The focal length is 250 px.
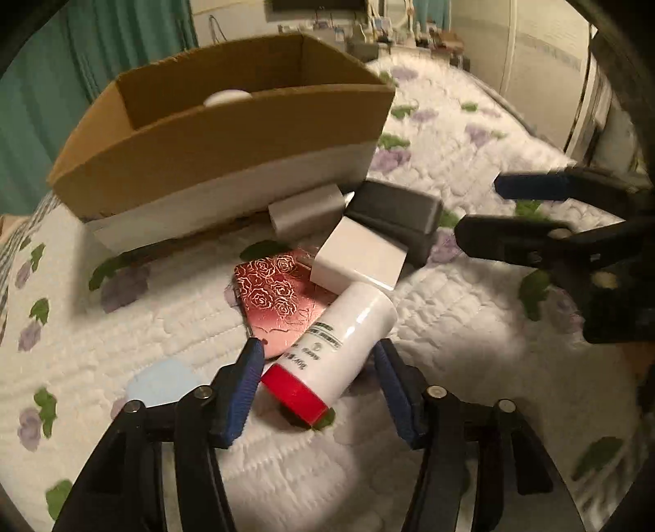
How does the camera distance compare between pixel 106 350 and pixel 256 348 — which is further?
pixel 106 350

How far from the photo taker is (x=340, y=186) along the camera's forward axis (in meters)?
0.185

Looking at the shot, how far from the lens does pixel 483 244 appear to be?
85 millimetres

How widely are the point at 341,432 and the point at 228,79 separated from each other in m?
0.334

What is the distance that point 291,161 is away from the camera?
144mm

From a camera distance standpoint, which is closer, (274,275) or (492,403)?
(492,403)

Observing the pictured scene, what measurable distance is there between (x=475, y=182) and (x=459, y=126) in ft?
0.310

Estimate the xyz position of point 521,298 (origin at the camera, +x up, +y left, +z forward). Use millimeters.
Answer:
(-12, -139, 131)

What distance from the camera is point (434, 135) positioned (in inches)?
8.64

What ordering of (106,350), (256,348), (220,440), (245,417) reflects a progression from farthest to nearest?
(106,350) > (256,348) > (245,417) > (220,440)

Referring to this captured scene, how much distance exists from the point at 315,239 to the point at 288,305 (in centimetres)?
6.0

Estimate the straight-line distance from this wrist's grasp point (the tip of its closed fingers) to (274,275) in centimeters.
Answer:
6.1

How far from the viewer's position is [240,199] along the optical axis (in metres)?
0.155

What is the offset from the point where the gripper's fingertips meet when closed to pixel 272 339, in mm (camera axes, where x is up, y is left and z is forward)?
(0, 27, 15)

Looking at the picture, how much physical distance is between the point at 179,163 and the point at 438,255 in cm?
18.2

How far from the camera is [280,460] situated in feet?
0.317

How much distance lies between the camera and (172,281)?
6.58 inches

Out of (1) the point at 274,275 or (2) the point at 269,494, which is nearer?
(2) the point at 269,494

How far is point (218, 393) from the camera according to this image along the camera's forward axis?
0.078 metres

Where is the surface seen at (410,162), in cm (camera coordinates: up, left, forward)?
(11.4, -8.9, 21.3)

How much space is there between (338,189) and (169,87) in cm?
22.6

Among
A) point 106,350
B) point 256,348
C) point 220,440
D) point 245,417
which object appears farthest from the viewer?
point 106,350

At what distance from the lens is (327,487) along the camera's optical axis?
87 millimetres

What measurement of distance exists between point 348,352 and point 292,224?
95 mm

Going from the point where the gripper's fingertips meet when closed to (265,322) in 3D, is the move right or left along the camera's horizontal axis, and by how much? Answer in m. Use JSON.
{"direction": "left", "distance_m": 0.032}

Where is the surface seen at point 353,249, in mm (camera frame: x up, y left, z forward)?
(19, -22, 154)

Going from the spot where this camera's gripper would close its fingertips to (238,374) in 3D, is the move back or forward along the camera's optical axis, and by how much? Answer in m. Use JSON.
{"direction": "back", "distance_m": 0.042}
